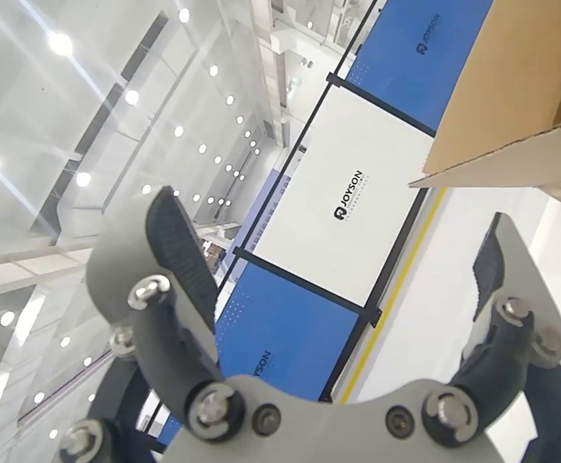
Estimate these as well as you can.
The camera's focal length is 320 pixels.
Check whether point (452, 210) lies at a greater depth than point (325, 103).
no
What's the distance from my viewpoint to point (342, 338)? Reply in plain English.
Measured from the camera, point (342, 338) is 8.0ft away.
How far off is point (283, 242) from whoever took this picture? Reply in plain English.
In this image, the depth of point (283, 242) is roughly 7.9ft.
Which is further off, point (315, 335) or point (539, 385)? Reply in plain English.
Comparing point (315, 335) with point (539, 385), the object at greater depth is point (315, 335).
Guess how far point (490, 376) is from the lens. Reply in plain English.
From the viewpoint of this photo, point (490, 376) is 0.2ft away.
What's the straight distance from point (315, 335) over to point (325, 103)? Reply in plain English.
The straight-line distance between point (315, 335) and point (325, 103) is 5.8ft.
